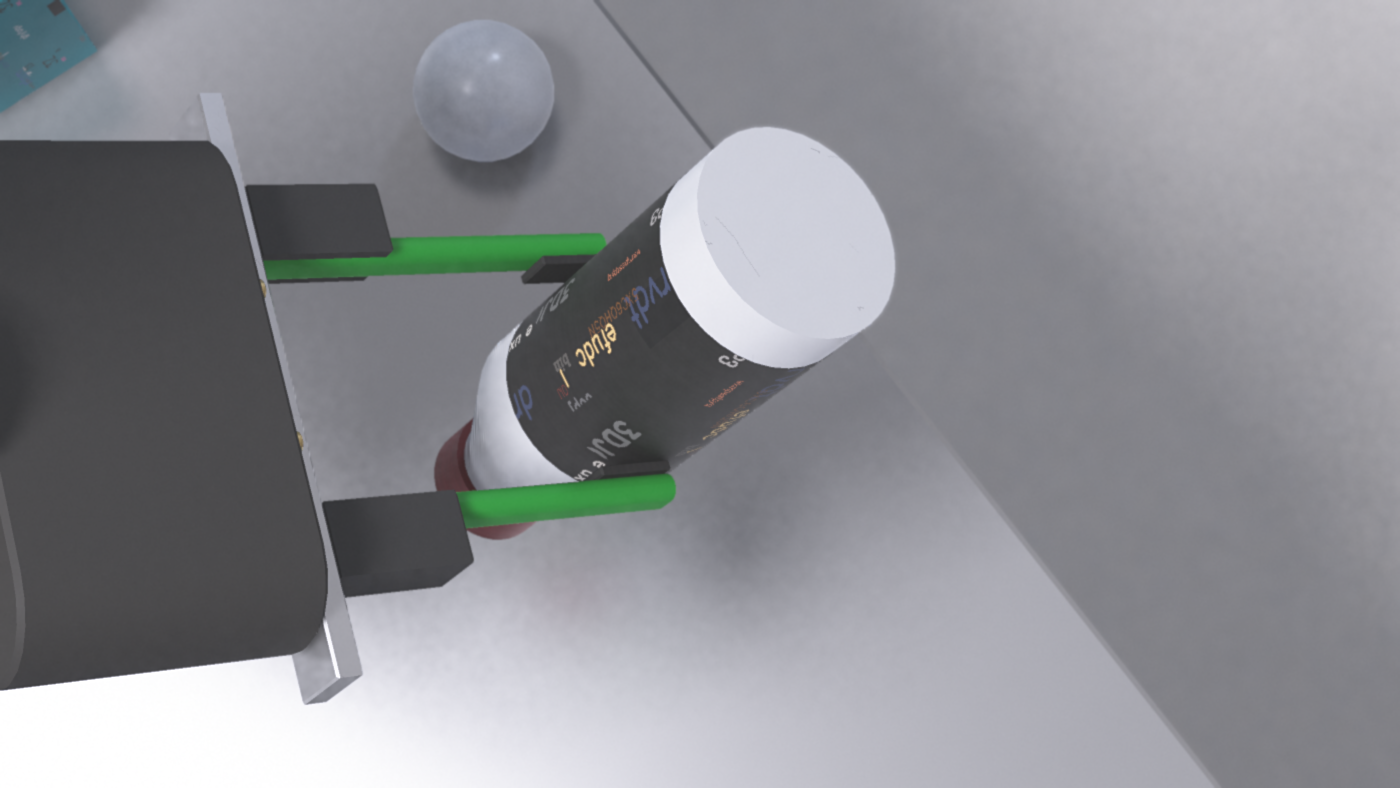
1. Estimate how far from the lens the ball at pixel column 483, row 90 is. Give it in mm.
That's 762 millimeters.
2. Let me know the depth of the bottle at pixel column 681, row 321. Give it in mm.
Estimated at 533 millimeters.
3. Please tell me whether pixel column 327, row 717 or pixel column 713, row 390 is farther from the camera.
That would be pixel column 327, row 717.
4. What's the distance from my viewpoint to pixel column 515, row 411 in mm?
584 millimeters or so.
5. how far apart the ball at pixel column 483, row 90 and the bottle at pixel column 681, row 321
Give it in mm.
Roughly 248 millimeters.
6. What depth does the camera see pixel column 1228, row 606 at in mm?
About 1398 millimeters from the camera.
7. Let me know the depth of pixel column 1139, row 85. Give it in mm.
Approximately 1453 millimeters.
